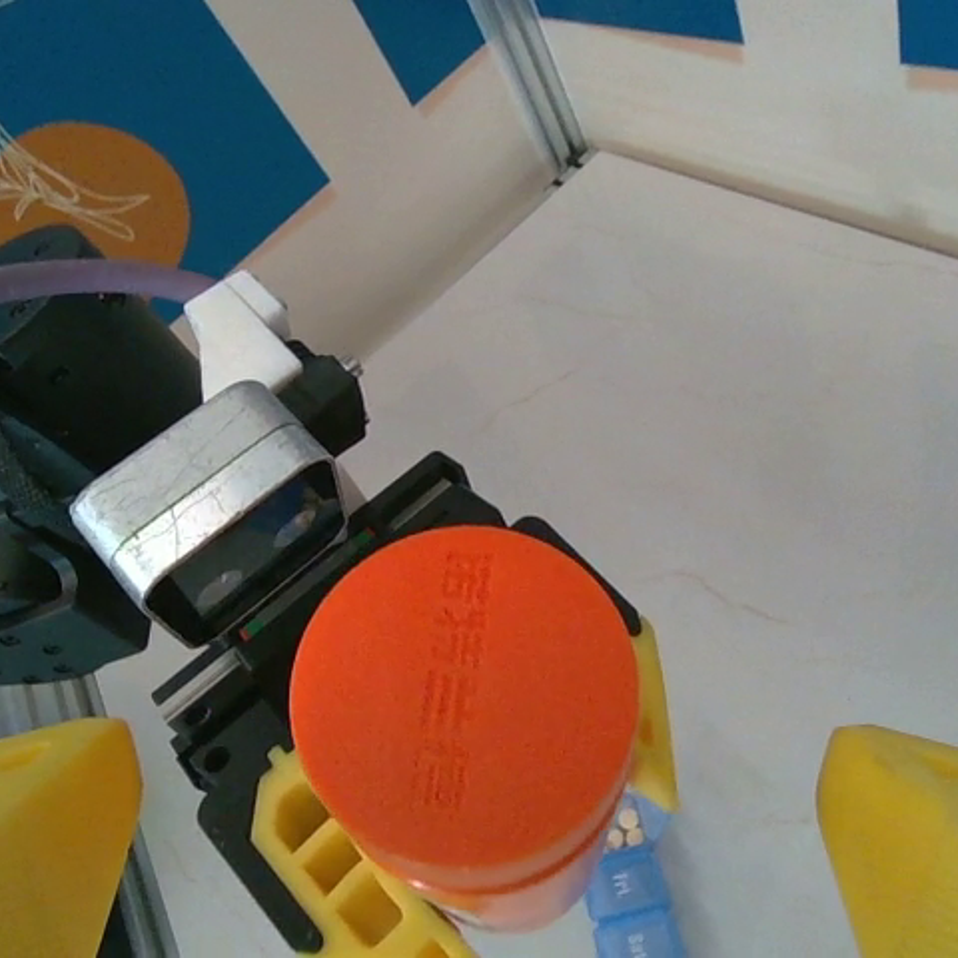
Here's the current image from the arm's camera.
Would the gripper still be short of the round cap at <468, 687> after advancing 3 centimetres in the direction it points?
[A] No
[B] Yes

[A]

